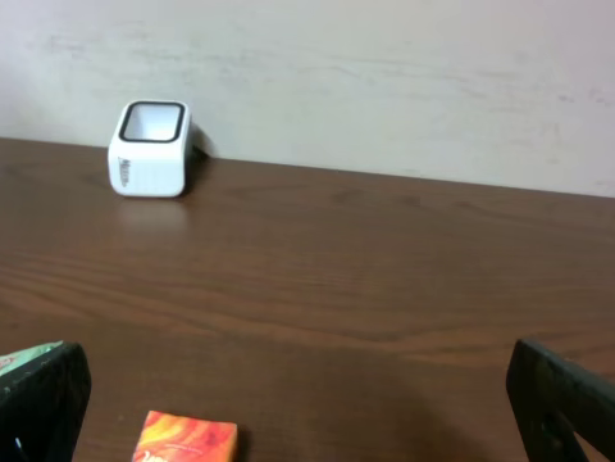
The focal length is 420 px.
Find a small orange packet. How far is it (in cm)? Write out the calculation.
Pixel: (178, 438)
Edge pixels: (140, 436), (236, 436)
Apparent size = 236 − 140 = 96 px
Real size ≈ 5.0 cm
Depth = focal length × real size / apparent size = 420 × 5.0 / 96 = 21.9 cm
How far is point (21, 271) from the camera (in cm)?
37.0
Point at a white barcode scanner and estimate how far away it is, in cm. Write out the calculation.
Pixel: (150, 139)
Edge pixels: (109, 146), (187, 150)
Apparent size = √((187 − 109)² + (150 − 146)²) = 78 px
Real size ≈ 8.8 cm
Depth = focal length × real size / apparent size = 420 × 8.8 / 78 = 47.4 cm
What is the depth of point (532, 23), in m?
0.477
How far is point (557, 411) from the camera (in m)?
0.079
